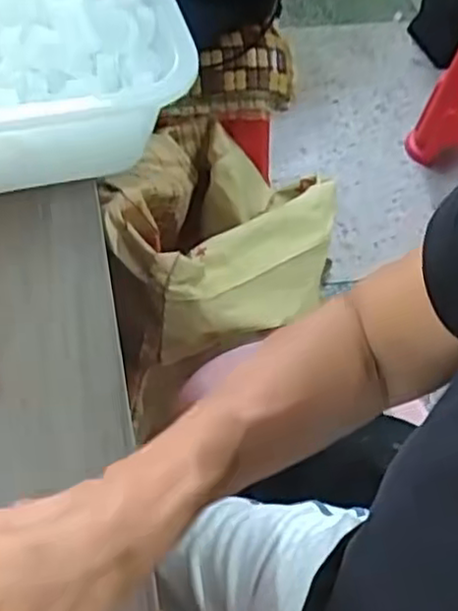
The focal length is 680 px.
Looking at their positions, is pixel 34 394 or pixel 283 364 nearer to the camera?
pixel 283 364

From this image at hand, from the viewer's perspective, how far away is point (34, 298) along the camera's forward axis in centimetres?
48.5

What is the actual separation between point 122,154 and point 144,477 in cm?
31.6

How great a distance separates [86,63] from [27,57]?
4.1 cm

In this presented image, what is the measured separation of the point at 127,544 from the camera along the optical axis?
0.240 metres

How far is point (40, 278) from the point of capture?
496 millimetres

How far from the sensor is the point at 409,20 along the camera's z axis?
1.921m

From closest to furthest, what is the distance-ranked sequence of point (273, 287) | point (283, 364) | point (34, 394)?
point (283, 364)
point (34, 394)
point (273, 287)

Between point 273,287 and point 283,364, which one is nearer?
point 283,364

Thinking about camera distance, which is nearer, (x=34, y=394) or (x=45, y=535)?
(x=45, y=535)

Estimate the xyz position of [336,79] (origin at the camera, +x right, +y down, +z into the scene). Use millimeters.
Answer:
(257, -537, 1800)

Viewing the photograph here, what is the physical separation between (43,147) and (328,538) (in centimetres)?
34.5

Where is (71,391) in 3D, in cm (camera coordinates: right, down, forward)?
(-10.7, 5.9, 45.3)

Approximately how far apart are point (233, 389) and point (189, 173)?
858mm

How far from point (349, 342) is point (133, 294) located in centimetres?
48.6

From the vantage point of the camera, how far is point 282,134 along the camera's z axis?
5.386 ft

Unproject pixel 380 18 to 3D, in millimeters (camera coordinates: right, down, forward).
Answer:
(387, -728, 1950)

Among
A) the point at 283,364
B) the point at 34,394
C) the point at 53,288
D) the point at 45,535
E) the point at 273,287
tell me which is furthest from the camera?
the point at 273,287

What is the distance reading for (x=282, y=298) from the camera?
904mm

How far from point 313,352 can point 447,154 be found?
4.583ft

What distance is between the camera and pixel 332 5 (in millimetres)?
1936

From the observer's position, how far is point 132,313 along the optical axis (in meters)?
0.823

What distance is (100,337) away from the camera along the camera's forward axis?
0.474 m
